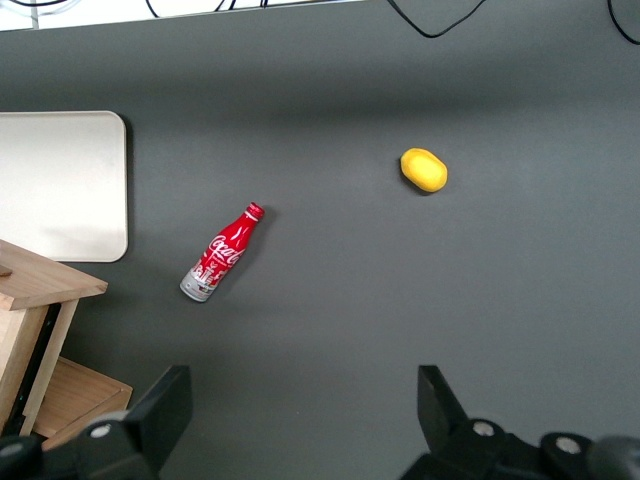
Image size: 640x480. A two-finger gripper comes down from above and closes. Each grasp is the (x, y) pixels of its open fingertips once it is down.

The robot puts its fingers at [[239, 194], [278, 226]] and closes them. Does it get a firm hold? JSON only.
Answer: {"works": false, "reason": "off_balance"}

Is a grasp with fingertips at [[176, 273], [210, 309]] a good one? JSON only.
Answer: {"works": false, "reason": "off_balance"}

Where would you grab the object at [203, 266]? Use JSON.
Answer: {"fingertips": [[210, 238], [242, 264]]}

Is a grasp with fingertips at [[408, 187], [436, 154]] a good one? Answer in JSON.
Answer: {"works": true}

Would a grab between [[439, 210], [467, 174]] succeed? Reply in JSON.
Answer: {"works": false, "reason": "misses"}

